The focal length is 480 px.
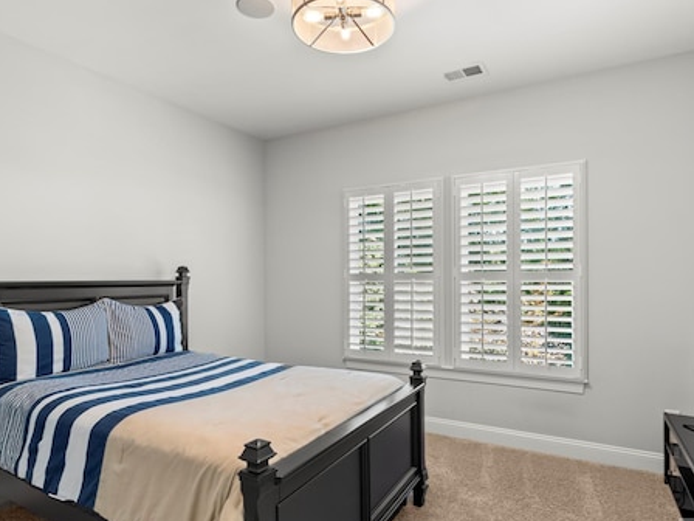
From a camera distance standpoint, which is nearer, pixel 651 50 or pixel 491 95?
pixel 651 50

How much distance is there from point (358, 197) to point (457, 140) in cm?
96

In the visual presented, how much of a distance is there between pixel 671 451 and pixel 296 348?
9.70 ft

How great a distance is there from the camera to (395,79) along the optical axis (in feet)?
11.1

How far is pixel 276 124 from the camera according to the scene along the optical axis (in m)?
4.29

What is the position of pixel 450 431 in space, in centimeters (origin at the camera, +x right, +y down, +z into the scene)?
(81, 135, 371)

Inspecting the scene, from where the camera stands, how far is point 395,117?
4046mm

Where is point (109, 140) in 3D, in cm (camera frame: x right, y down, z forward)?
(-166, -83, 333)

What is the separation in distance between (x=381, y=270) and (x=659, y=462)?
2.32 m

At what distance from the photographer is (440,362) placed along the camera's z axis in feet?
12.3

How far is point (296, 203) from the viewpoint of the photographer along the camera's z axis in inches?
178

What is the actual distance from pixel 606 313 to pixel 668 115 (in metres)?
1.31

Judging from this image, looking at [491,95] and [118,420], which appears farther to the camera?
[491,95]

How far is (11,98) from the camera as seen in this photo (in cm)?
280

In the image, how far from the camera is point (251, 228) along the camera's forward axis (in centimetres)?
456

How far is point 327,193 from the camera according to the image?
14.3 feet

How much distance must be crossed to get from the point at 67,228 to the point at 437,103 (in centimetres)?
282

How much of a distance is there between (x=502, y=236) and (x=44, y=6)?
3.11 m

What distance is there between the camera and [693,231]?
2977mm

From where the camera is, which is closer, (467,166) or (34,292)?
(34,292)

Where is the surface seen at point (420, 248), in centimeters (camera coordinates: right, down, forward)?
(59, -9, 385)

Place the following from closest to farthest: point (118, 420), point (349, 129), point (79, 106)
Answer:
point (118, 420)
point (79, 106)
point (349, 129)

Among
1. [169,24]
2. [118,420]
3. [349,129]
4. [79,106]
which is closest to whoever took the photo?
[118,420]
